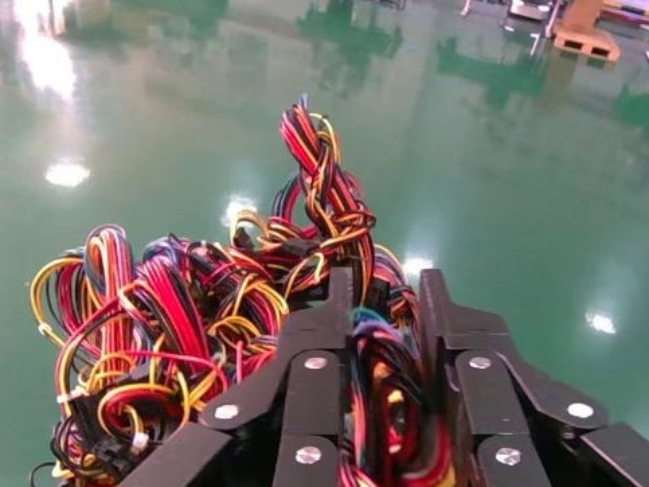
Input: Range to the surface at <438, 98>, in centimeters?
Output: 370.7
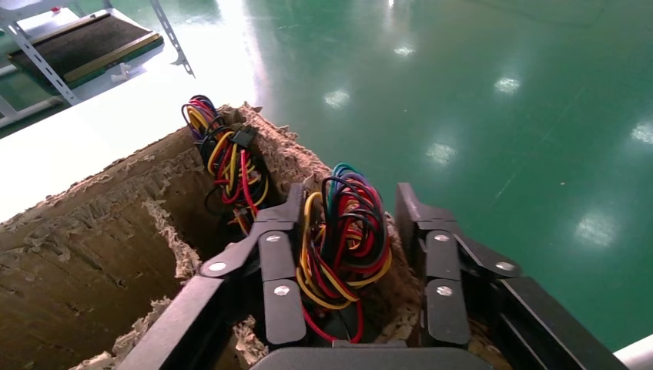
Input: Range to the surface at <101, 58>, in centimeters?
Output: 137.1
